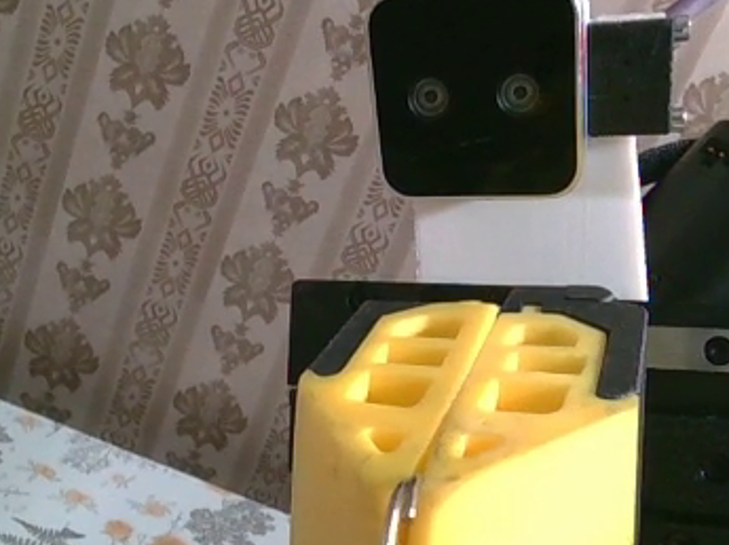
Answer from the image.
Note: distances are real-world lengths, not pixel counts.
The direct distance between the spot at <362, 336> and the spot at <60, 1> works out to 59.9 cm.
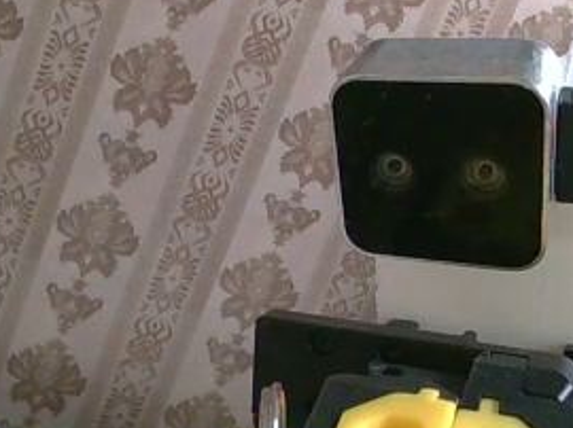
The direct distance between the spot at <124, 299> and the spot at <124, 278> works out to 1.9 cm.
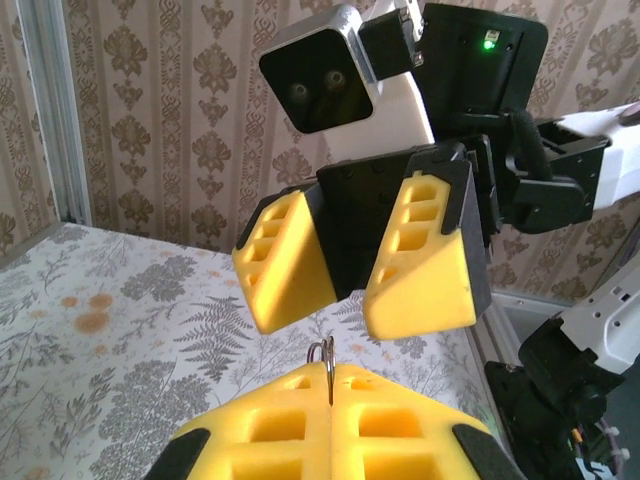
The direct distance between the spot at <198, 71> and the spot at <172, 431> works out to 50.9 cm.
